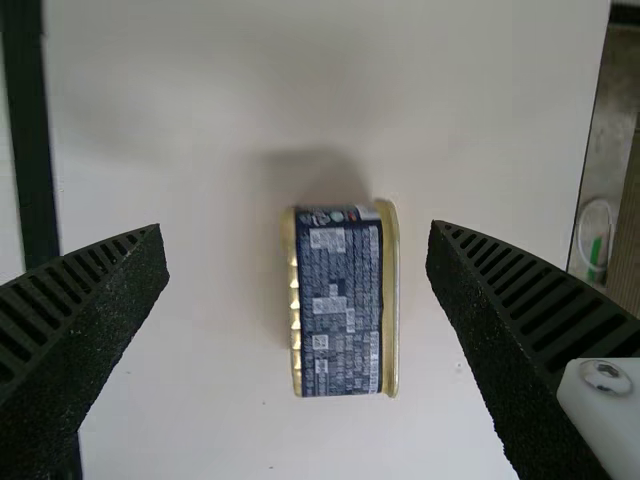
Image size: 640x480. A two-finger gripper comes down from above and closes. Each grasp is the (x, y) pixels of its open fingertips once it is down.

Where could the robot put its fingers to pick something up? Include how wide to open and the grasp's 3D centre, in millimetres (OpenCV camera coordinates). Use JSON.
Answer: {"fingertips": [[265, 296], [402, 290]], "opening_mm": 79, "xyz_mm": [9, 31, 225]}

